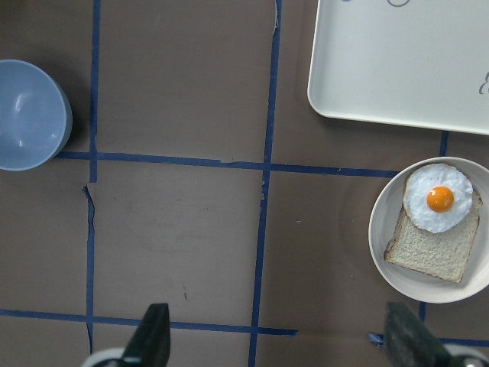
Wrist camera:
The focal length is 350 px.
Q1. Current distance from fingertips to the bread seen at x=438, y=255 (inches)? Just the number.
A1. 16.1

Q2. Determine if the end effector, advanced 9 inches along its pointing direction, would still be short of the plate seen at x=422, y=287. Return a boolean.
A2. True

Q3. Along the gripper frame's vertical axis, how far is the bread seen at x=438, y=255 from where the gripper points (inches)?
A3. down: 2.9

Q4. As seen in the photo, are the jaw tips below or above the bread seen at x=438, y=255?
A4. Below

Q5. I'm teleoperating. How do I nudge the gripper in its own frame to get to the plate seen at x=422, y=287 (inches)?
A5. right: 9.0, down: 4.7, forward: 12.6

